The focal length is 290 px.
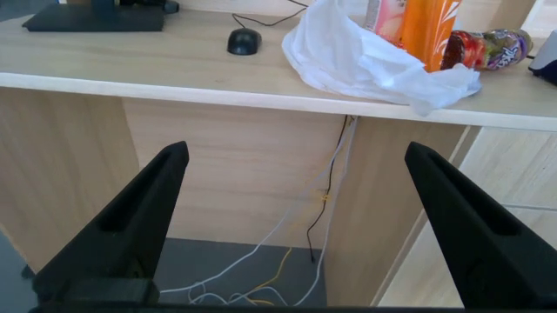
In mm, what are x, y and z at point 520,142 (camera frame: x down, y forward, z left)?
(-31, 413, -362)

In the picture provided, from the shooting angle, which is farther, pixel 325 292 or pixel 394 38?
pixel 325 292

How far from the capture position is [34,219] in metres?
0.70

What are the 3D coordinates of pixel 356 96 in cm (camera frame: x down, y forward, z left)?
(-8.7, 37.6, -10.7)

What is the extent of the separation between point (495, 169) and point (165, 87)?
0.52 m

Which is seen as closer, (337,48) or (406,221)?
(337,48)

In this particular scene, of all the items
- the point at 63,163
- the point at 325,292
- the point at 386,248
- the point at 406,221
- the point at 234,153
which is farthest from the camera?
the point at 325,292

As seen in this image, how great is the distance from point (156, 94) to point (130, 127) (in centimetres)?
68.4

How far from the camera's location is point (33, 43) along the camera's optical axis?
0.47 m

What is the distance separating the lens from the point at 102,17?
0.58 metres

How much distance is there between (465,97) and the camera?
1.304 ft

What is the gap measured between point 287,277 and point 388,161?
2.589ft

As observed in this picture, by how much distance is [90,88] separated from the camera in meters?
0.38

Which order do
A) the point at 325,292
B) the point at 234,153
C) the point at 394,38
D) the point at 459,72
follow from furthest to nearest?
1. the point at 325,292
2. the point at 234,153
3. the point at 394,38
4. the point at 459,72

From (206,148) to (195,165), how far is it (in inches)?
4.01

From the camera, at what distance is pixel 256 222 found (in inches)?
49.42

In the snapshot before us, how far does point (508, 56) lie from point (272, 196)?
0.86m

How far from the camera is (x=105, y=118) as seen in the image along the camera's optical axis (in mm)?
853

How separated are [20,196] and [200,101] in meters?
0.59

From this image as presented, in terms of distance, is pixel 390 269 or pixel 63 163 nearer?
pixel 390 269

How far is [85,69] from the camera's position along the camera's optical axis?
39.9 cm

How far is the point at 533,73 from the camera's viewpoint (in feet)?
1.55

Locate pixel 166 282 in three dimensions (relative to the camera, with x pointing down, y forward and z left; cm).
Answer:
(50.9, 120.0, 46.5)
